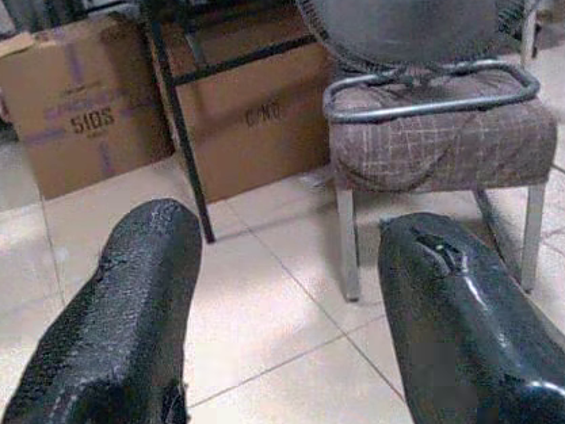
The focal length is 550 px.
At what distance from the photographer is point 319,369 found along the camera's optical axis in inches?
43.28

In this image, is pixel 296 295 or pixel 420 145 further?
pixel 296 295

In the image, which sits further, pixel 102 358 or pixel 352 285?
pixel 352 285

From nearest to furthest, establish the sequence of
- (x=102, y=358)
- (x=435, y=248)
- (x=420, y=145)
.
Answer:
(x=102, y=358) → (x=435, y=248) → (x=420, y=145)

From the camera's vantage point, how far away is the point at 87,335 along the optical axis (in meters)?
0.064

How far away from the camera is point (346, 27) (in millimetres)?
1047

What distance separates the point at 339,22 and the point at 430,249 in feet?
3.389

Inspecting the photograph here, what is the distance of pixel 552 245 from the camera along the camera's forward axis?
4.250 feet

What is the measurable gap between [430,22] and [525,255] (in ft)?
1.609

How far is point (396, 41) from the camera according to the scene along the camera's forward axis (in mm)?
1046

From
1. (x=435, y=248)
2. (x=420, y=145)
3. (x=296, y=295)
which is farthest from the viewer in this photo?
(x=296, y=295)

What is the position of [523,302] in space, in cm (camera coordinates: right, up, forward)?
(3.0, -1.1, 7.2)

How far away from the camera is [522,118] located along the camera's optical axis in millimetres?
986

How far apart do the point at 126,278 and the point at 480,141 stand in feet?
3.252

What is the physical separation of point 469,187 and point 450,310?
101.0 centimetres

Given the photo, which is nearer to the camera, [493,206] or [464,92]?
[464,92]

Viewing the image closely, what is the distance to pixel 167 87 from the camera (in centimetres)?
127.0

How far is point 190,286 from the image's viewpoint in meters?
0.090

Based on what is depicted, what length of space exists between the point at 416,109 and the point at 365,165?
0.145 metres

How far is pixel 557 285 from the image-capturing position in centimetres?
119.5

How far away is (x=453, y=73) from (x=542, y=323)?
1.212m

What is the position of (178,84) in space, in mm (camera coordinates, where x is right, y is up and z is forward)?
(-246, 299, 1281)

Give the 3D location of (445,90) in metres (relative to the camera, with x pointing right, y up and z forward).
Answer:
(0.319, 0.241, 1.111)
